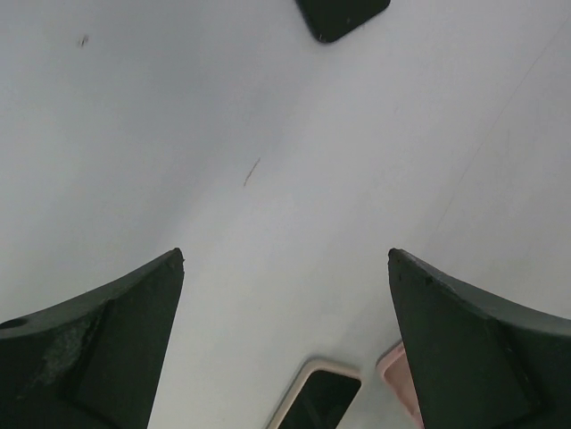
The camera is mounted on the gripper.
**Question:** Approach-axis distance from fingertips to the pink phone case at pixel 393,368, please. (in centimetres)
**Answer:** Close to 3.4cm.

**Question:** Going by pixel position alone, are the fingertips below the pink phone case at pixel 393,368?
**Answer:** No.

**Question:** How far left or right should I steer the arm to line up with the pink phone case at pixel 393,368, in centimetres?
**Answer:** 12.0cm to the right or so.

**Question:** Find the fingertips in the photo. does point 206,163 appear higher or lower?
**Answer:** In the photo, point 206,163 appears higher than the fingertips.

